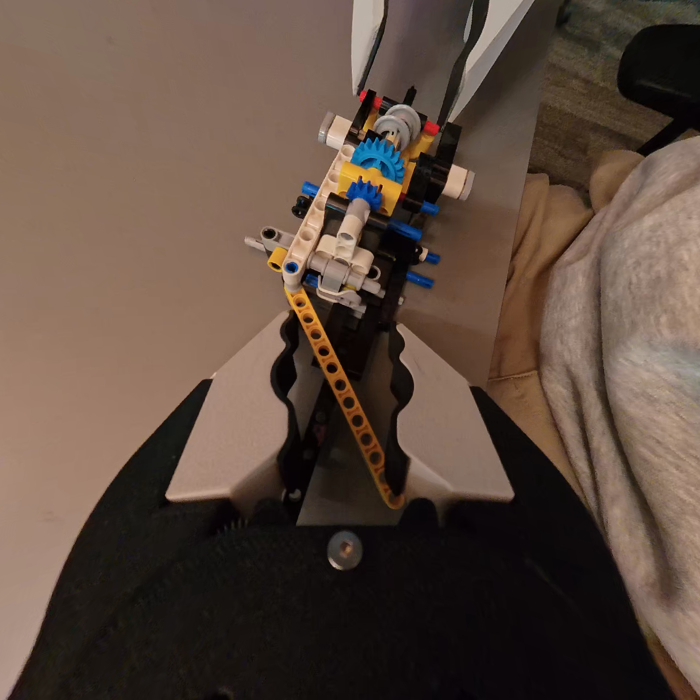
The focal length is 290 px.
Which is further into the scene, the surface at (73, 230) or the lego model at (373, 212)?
The surface at (73, 230)
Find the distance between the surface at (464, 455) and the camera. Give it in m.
Around 0.071 metres
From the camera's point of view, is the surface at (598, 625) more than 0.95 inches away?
Yes
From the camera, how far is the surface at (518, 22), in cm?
Around 13.1 centimetres
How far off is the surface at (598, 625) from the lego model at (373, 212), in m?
Around 0.119 metres
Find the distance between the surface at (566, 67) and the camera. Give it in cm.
Around 125.1 centimetres
